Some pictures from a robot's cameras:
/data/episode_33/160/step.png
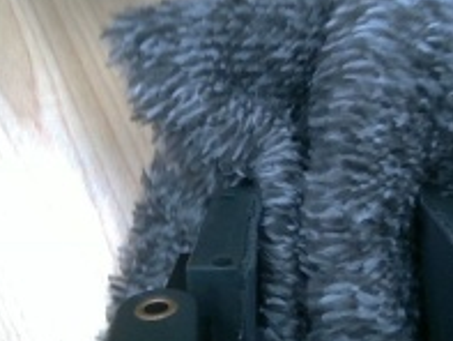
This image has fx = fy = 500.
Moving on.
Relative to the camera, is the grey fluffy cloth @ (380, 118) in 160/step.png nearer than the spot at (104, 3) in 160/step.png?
Yes
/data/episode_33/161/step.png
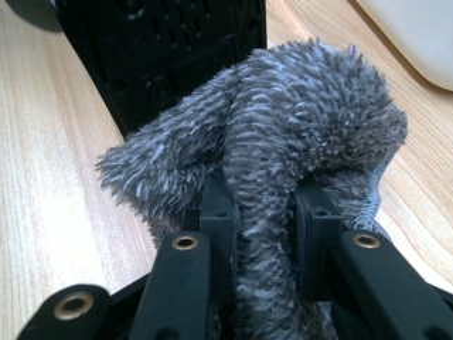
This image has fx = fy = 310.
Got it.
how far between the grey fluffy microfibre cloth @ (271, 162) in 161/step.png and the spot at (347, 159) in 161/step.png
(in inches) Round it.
1 inch
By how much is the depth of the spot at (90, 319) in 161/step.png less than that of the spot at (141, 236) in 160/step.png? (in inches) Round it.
2 inches
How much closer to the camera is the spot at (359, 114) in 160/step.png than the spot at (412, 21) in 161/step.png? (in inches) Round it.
5 inches
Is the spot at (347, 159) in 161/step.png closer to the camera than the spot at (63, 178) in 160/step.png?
Yes
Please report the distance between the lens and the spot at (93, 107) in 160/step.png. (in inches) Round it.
5 inches
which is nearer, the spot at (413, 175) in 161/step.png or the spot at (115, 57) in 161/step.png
The spot at (115, 57) in 161/step.png
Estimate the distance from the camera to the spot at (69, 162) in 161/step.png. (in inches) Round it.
7 inches
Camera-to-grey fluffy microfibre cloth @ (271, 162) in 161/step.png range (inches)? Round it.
3 inches
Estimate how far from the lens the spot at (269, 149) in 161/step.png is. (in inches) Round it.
3 inches
